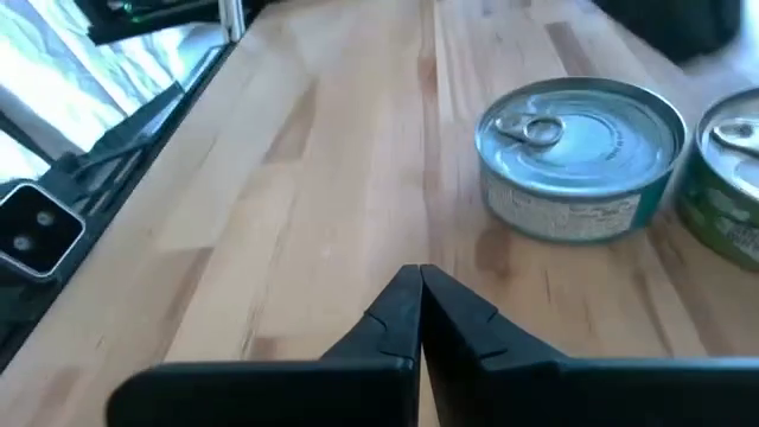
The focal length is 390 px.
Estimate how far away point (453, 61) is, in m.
0.304
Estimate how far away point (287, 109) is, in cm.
31.1
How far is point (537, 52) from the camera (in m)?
0.286
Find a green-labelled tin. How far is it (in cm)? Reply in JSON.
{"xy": [726, 178], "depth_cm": 14.1}
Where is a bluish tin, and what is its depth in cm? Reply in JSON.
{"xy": [581, 155], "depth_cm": 16.3}
